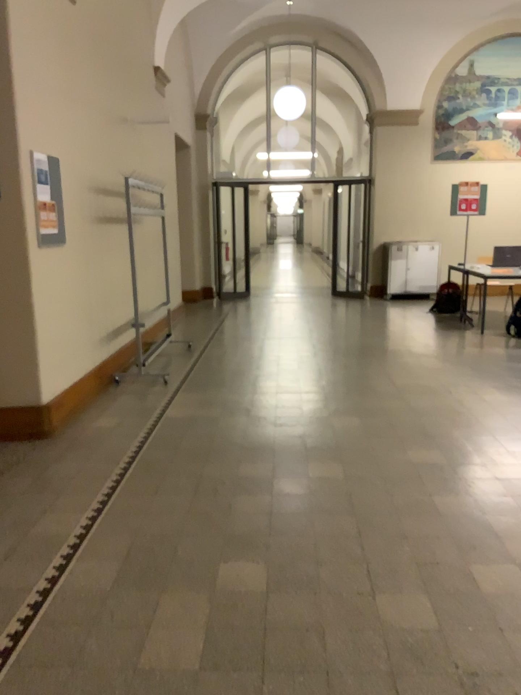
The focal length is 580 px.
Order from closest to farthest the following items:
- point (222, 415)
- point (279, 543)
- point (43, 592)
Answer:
point (43, 592), point (279, 543), point (222, 415)

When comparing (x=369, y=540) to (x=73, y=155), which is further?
(x=73, y=155)

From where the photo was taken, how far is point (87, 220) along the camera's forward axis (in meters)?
4.54

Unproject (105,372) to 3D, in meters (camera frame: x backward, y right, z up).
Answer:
(-4.92, -1.30, -0.27)

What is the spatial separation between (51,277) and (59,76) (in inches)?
55.4

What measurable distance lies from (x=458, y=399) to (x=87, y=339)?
115 inches

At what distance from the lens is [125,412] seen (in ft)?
14.0

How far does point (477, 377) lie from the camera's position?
4969mm

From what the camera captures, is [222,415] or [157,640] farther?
[222,415]

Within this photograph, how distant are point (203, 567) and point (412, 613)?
0.82m

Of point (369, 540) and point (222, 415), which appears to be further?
point (222, 415)

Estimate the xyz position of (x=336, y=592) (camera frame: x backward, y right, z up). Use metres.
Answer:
(-2.17, 0.29, -0.94)

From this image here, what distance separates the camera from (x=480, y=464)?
10.8ft

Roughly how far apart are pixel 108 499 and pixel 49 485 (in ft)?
1.33

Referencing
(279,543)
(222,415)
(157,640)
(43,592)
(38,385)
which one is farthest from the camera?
(222,415)

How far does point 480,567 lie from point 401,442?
4.40 ft

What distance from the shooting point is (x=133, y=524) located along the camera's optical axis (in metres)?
2.68

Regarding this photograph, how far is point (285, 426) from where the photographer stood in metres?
3.96

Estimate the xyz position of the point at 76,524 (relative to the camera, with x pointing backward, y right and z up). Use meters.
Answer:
(-2.69, -0.85, -0.85)

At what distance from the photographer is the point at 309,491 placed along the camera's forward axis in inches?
118

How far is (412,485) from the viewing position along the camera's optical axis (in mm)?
3035

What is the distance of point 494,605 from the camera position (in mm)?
2082

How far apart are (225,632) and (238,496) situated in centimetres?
99
